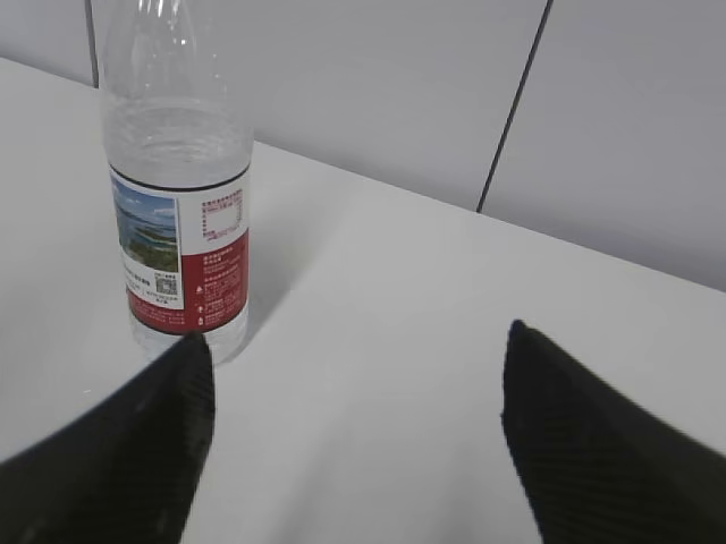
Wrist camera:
In terms of distance to the camera, between the bottle near (177,193) and the grey panelled wall near (453,79) the larger belongs to the grey panelled wall.
The z-distance from the camera to the surface at (1,309) is 0.330m.
In camera coordinates, the surface at (19,445) has a depth of 0.266m.
Measured from the camera, the surface at (395,39) is 0.455m away.
